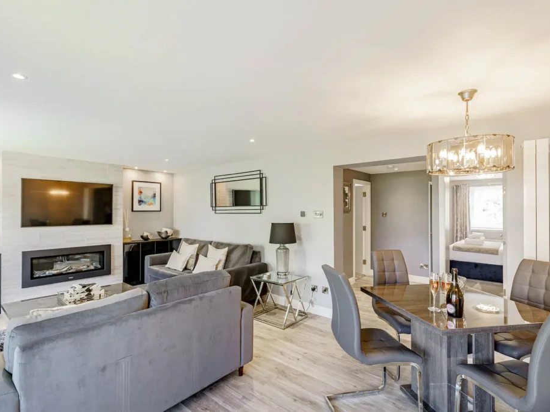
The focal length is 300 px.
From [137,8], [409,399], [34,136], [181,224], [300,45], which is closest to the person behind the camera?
[137,8]

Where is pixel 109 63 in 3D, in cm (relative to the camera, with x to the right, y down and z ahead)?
(-100, -86, 174)

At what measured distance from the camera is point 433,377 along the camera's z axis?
2199mm

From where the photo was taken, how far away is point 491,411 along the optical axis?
2.11m

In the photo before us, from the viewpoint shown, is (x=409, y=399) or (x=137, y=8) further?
(x=409, y=399)

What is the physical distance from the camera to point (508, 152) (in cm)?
228

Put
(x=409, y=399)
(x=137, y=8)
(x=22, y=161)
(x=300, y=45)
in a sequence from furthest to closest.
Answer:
(x=22, y=161)
(x=409, y=399)
(x=300, y=45)
(x=137, y=8)

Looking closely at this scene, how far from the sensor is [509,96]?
7.93 feet

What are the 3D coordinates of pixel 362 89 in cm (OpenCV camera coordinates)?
(64, -86, 222)

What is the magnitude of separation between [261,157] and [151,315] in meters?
3.39

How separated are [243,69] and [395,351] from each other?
7.07 ft

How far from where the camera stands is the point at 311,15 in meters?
1.35

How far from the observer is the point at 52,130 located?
3143mm

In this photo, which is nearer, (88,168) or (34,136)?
(34,136)

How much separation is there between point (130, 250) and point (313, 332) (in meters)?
4.03

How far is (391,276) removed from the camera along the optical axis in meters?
3.27

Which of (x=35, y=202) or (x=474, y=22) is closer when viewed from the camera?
(x=474, y=22)

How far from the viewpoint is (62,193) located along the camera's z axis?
15.9ft

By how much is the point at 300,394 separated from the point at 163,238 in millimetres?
4793

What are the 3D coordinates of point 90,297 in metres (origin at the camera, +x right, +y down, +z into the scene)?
(-2.15, 1.07, 3.36)

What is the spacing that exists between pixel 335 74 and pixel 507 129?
2.26 m

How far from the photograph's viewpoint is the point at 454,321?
77.7 inches

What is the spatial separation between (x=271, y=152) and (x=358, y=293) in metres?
2.86
